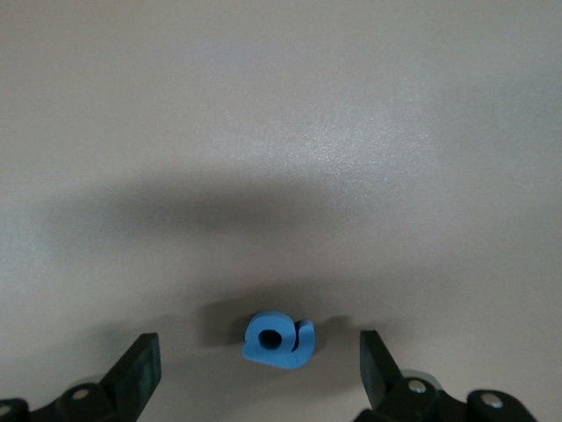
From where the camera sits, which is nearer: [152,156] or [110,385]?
[110,385]

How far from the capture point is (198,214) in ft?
0.529

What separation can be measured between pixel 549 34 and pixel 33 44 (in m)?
0.237

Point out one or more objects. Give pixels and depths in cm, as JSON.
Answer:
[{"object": "small blue letter", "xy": [278, 341], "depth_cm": 16.5}]

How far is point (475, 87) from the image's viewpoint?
15.7cm

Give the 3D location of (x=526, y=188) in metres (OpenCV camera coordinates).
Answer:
(0.118, -0.012, 0.163)

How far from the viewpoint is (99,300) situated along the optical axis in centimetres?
16.4

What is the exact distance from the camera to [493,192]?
0.535ft

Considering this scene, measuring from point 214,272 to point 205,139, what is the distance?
63mm

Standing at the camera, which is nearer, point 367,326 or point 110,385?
point 110,385

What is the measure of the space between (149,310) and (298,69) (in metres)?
0.135

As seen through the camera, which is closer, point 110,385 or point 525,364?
point 110,385

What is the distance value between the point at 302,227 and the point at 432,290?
0.235 feet

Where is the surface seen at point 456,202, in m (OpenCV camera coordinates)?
(0.084, -0.005, 0.163)

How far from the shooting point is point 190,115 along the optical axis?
0.519ft

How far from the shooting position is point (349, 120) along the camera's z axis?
15.9 cm

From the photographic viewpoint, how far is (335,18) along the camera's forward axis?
0.155 metres

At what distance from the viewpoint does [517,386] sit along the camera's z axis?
0.170m
